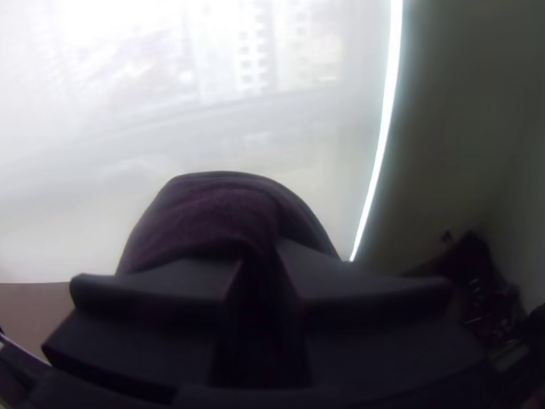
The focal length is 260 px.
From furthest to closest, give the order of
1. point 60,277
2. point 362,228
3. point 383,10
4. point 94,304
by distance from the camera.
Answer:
point 362,228 → point 60,277 → point 383,10 → point 94,304

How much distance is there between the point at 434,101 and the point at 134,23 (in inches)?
21.88

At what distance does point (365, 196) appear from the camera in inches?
26.42

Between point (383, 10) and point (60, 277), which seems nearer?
point (383, 10)

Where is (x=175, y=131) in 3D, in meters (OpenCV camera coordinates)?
(-0.180, -0.132, 0.443)

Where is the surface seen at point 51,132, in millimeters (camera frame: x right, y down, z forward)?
(-447, -130, 367)

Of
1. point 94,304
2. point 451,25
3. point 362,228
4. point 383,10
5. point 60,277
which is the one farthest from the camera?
point 362,228

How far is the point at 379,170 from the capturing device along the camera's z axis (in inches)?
24.28

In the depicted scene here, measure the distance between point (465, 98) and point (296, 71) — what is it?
316mm

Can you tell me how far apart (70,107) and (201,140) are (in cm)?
27.5

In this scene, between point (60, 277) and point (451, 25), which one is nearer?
point (451, 25)

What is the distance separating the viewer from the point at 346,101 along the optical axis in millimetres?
475

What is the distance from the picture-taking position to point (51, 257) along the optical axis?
48.1 cm

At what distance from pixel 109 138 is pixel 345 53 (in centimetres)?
47.6

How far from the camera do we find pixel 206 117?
0.438 meters

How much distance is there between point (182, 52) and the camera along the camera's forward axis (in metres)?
0.348

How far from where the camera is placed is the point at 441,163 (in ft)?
1.474

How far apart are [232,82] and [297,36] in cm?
13.8

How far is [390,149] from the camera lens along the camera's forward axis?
22.16 inches

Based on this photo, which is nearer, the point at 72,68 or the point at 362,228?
the point at 72,68

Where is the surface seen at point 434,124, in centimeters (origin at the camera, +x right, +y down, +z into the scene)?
(32.7, -14.9, 42.8)

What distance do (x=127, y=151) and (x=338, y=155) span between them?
447 mm

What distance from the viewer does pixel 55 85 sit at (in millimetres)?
311
